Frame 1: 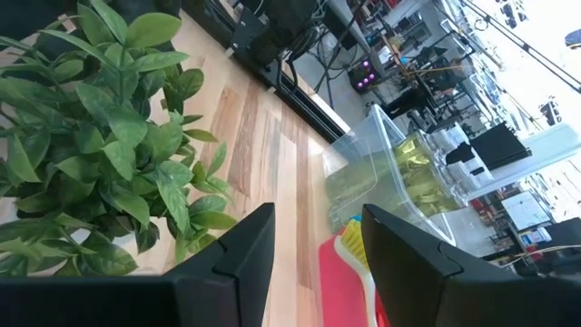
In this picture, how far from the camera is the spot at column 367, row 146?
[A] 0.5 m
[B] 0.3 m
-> A
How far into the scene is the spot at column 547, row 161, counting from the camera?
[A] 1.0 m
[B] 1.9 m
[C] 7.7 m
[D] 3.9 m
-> D
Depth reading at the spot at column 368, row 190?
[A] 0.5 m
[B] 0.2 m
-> A
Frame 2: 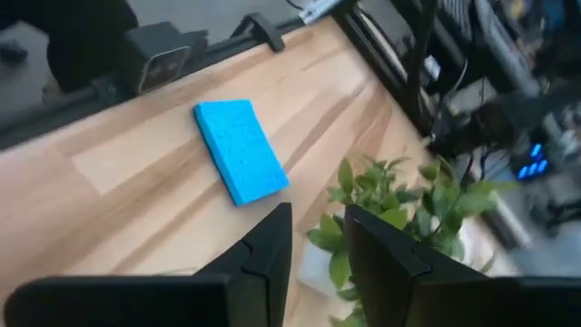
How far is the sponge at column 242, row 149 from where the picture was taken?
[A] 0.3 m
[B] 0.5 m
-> A
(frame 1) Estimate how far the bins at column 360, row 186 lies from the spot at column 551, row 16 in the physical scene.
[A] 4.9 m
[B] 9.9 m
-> A
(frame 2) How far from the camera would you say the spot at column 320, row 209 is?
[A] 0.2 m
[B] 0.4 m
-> B
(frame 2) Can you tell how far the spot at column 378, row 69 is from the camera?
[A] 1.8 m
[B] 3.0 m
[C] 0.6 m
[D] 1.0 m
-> C
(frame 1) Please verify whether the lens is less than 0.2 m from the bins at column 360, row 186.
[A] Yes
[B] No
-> B
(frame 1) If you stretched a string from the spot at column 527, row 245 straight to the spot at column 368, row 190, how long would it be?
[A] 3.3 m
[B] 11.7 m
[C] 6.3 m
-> A
